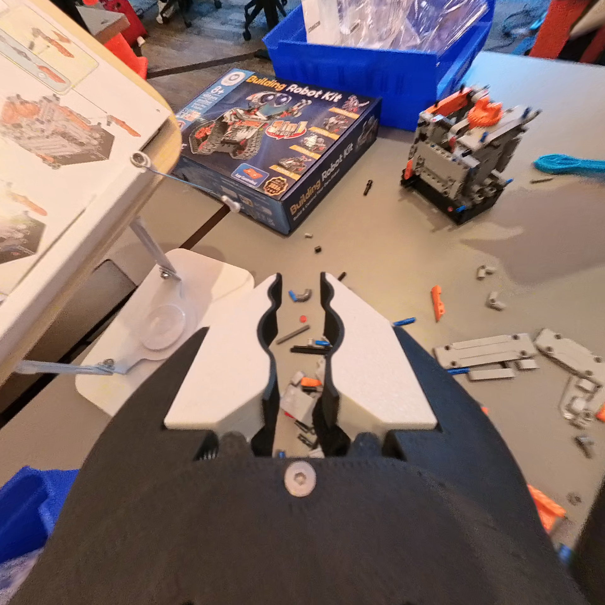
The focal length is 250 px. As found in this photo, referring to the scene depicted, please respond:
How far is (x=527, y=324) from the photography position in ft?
0.849

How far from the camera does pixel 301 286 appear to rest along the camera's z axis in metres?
0.326

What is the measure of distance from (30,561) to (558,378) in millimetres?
472

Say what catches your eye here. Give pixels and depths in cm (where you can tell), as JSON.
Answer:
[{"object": "blue pin", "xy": [292, 296], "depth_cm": 31.5}, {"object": "model", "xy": [458, 157]}, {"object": "instruction board", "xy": [49, 131], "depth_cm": 17.5}, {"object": "red stud", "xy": [303, 318], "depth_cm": 30.2}, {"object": "dark blue kit box", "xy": [278, 147], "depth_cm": 35.3}, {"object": "grey axle", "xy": [293, 334], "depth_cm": 29.6}]

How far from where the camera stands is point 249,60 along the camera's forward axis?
214.5 cm

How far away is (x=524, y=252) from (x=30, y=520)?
0.533 metres

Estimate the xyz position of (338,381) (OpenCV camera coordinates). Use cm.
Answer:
(1.0, 2.3, 7.3)

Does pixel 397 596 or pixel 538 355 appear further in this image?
pixel 538 355

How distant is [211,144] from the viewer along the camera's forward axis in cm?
38.8

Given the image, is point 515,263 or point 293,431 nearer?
point 293,431

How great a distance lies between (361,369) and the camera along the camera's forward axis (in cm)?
7.7

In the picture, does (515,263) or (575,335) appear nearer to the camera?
(575,335)

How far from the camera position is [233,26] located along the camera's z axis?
2.474 meters

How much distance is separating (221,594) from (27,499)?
0.281 m

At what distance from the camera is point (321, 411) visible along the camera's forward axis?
0.839 feet

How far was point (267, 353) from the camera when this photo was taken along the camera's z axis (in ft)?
0.274

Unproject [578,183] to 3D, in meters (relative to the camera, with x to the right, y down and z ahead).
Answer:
(0.341, -0.147, 0.313)

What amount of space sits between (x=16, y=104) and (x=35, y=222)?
81 mm
